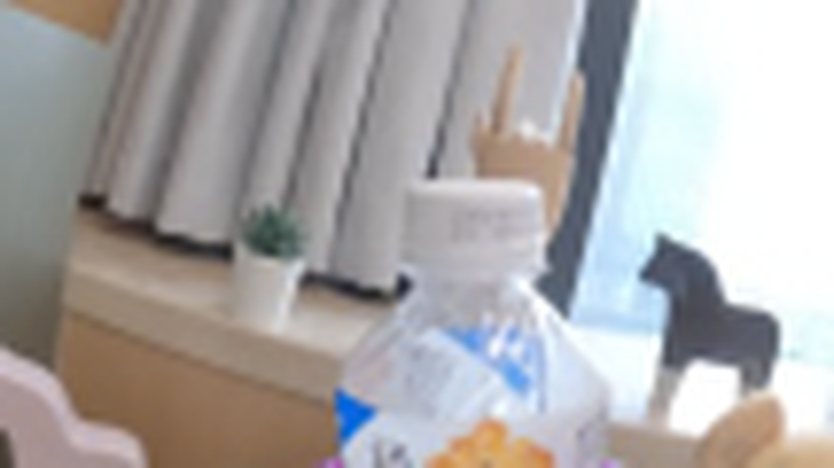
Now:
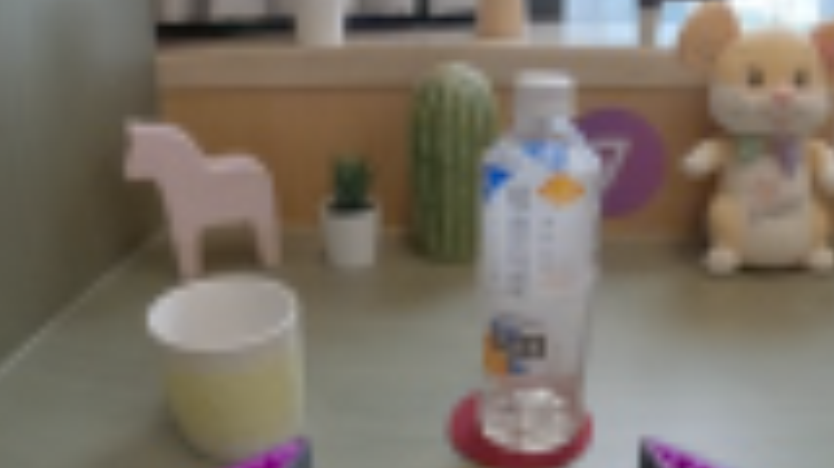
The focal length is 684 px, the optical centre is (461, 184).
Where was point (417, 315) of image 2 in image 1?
out of view
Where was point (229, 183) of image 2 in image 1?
[95, 466]
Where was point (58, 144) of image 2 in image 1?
out of view
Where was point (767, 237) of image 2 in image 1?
out of view
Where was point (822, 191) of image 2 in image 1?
out of view
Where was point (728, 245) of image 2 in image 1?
out of view
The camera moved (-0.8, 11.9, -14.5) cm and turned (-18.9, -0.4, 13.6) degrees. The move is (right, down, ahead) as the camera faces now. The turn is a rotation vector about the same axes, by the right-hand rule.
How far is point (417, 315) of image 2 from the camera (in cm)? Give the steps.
Match in image 1: out of view, so can't triangulate
Estimated depth ≈ 55.8 cm
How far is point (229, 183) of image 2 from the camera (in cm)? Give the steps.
Match in image 1: (95, 466)
Lens distortion: too large to triangulate
Estimated depth ≈ 61.2 cm
